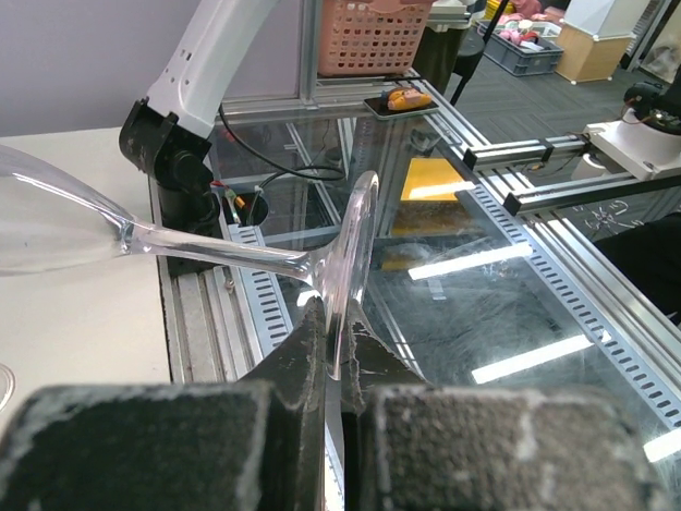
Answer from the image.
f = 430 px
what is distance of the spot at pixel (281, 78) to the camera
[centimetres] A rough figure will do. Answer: 79cm
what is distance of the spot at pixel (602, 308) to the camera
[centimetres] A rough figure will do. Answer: 54cm
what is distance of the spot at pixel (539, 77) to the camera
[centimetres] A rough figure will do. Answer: 326cm
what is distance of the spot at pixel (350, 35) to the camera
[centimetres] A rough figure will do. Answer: 83cm
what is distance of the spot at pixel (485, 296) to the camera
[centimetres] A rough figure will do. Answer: 53cm
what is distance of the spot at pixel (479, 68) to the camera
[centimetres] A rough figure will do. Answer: 325cm
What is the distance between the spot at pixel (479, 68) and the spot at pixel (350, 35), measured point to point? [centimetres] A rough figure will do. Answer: 282cm
